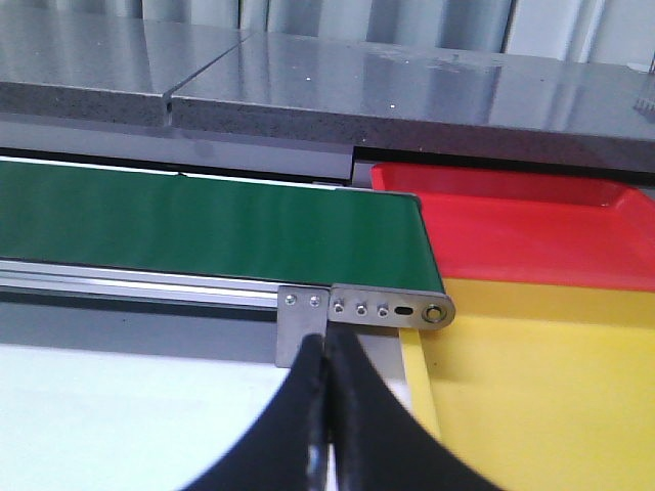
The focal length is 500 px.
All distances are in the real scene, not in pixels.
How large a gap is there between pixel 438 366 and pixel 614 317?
16.3cm

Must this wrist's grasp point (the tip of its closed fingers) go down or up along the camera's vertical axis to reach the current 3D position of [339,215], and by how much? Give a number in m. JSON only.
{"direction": "up", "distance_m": 0.048}

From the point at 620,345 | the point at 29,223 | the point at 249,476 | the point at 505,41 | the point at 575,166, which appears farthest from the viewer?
the point at 505,41

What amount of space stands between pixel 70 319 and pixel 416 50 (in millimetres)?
870

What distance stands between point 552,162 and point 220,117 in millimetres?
390

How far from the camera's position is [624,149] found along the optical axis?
0.575 meters

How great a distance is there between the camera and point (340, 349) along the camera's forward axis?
0.338 feet

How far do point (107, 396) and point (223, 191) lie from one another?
0.185 metres

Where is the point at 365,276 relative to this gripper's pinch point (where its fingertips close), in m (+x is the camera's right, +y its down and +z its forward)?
(0.023, -0.004, 0.217)

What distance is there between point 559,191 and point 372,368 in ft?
1.922

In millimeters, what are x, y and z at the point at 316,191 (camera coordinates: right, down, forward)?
(-12, -38, 446)

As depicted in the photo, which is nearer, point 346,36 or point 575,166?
point 575,166

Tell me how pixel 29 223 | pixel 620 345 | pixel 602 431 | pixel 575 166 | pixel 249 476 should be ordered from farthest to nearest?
1. pixel 575 166
2. pixel 620 345
3. pixel 29 223
4. pixel 602 431
5. pixel 249 476

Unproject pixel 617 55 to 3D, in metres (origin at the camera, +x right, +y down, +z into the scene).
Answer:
(0.638, -0.399, 1.124)

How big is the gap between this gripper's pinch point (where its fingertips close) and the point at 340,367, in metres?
0.023

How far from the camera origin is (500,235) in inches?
21.35

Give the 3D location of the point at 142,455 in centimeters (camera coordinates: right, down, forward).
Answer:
(-10.7, 12.5, 28.7)

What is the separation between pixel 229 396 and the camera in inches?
12.95

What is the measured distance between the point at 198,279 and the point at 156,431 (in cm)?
9.3

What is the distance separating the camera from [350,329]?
37.1 centimetres

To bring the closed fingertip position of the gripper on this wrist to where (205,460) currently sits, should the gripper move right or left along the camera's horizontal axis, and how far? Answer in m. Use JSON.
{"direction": "left", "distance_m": 0.072}

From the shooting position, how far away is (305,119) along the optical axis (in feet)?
1.914

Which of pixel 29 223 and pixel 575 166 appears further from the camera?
pixel 575 166

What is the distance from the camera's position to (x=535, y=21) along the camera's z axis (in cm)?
111.1

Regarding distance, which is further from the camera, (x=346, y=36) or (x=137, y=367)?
(x=346, y=36)

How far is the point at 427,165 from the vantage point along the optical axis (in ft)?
2.021

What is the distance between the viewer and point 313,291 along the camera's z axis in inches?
12.70
